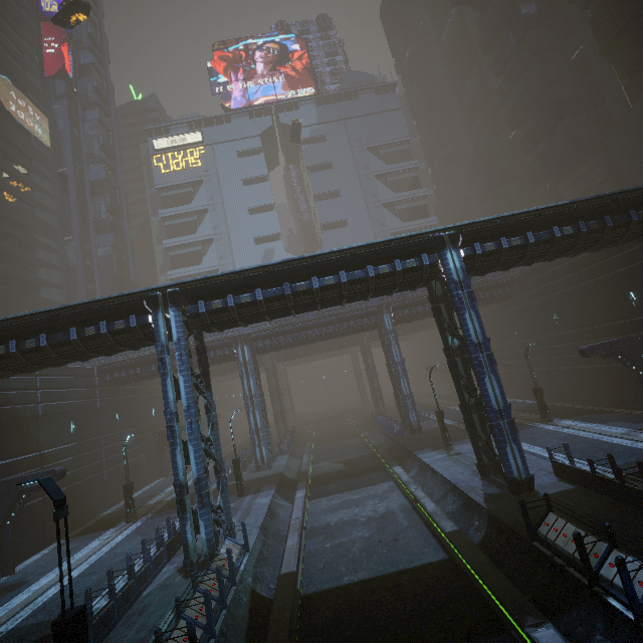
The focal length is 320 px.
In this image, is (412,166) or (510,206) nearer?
(510,206)

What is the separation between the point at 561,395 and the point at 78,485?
39.6 m

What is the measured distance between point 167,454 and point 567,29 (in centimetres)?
6651

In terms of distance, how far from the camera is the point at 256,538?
50.1 feet

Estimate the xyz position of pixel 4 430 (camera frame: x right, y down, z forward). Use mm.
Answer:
(-19241, 6617, 19516)

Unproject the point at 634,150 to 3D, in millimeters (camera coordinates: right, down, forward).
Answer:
(30846, -16883, 31688)

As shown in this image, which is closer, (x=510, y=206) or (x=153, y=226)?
(x=510, y=206)

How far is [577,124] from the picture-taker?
113 ft

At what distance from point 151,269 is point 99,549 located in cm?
6434

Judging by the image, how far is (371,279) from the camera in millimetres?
15195

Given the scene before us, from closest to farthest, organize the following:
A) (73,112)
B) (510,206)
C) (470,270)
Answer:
1. (470,270)
2. (510,206)
3. (73,112)

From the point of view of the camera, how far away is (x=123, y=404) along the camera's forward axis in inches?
1230

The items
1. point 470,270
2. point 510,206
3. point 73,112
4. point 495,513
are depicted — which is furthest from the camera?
point 73,112

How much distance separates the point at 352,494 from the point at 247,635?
11.6m

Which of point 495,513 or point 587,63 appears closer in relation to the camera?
point 495,513

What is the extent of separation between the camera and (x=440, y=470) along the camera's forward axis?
1847 centimetres

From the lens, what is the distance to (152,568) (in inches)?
529

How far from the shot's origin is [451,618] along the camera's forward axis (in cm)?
948

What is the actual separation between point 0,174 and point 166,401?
50.7 metres

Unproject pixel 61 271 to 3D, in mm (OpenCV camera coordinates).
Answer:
(-38825, -7435, 48062)

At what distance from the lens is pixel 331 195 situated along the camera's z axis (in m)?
60.2

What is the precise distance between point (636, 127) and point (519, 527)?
1586 inches

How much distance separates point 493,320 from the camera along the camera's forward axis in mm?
35281
